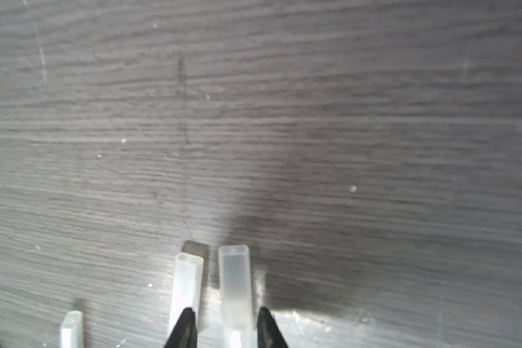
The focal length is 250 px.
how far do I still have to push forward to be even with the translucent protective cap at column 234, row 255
About 14 millimeters.

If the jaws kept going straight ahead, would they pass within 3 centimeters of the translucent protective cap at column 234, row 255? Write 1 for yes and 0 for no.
1

